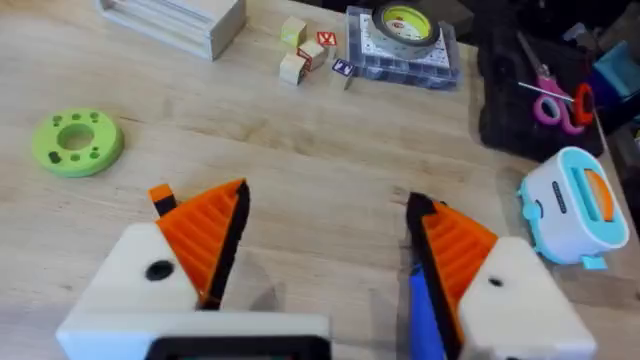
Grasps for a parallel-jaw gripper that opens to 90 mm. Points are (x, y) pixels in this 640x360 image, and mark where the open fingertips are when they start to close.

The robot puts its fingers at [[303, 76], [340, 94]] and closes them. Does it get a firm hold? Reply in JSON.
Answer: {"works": false, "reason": "finger_hits_object"}

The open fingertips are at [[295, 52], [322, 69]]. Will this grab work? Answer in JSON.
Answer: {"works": true}

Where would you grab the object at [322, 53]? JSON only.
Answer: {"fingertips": [[293, 49], [322, 73]]}

